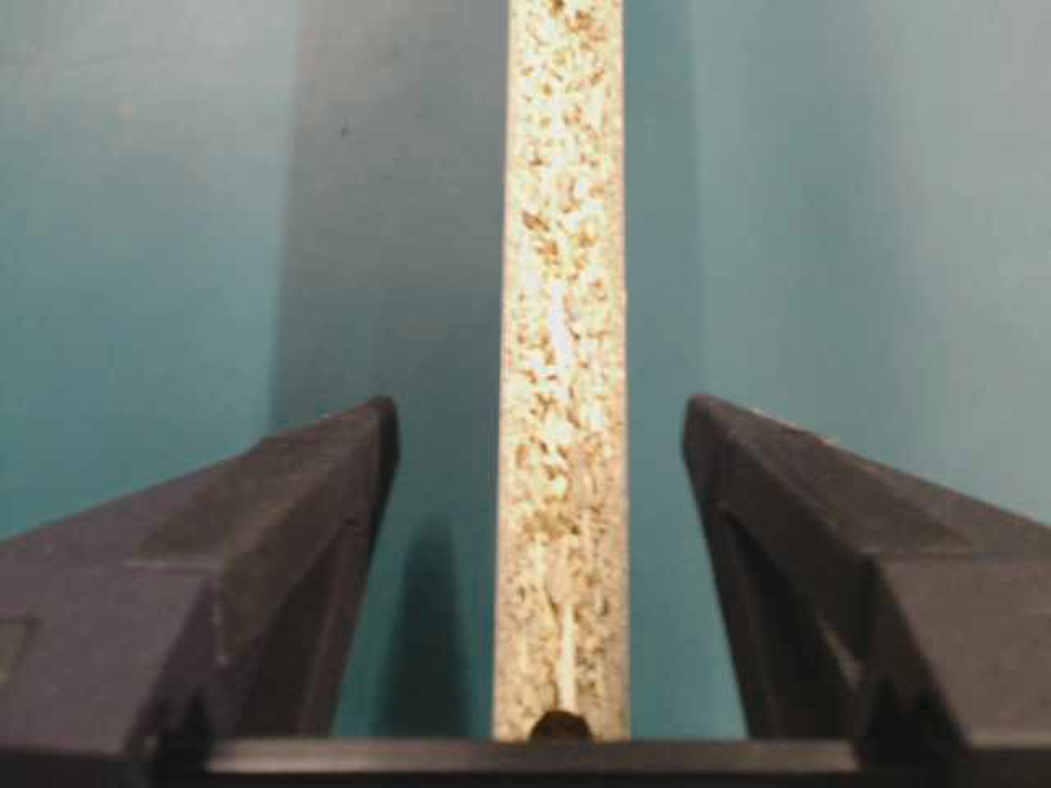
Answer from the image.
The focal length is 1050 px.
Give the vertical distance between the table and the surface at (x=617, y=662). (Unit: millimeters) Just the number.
51
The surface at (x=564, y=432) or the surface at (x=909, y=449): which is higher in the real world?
surface at (x=564, y=432)
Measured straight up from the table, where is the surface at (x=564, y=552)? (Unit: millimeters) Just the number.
51
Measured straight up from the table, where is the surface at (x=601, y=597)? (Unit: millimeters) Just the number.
51
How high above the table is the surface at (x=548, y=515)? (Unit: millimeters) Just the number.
50
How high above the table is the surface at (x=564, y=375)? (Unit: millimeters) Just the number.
50
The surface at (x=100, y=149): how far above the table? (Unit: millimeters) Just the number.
0
